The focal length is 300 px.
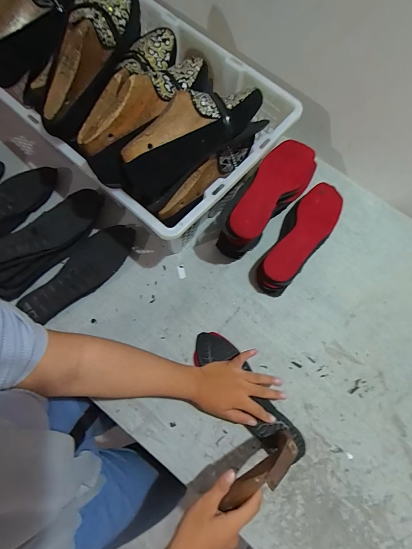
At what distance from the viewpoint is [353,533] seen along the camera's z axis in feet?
1.564

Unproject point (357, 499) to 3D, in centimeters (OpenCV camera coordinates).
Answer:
(24.9, 37.0, 49.2)

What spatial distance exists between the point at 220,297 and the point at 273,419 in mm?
230

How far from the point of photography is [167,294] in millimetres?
580

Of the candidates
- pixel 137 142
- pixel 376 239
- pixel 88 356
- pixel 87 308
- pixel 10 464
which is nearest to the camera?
pixel 10 464

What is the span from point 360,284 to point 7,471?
608 millimetres

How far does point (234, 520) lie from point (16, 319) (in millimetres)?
361

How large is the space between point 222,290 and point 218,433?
25.0 cm

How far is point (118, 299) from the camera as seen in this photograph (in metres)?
0.570

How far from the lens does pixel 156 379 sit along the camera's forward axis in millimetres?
415

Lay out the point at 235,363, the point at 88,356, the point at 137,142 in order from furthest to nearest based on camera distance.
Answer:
the point at 235,363 → the point at 137,142 → the point at 88,356

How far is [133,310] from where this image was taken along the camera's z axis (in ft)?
1.854

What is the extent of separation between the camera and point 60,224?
1.882 ft

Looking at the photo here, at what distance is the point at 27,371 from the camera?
0.290 m

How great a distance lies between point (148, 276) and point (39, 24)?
0.422 m

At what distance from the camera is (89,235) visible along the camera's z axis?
0.590 meters

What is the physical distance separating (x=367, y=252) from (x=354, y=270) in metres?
0.051

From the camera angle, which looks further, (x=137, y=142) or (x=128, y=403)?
(x=128, y=403)

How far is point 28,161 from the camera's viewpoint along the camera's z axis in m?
0.649

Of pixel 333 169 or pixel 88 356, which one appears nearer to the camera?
pixel 88 356

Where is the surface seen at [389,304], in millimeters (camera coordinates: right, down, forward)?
(363, 60, 593)

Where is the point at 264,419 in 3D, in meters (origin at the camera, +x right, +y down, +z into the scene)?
(0.097, 0.238, 0.494)

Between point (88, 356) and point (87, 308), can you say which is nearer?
point (88, 356)
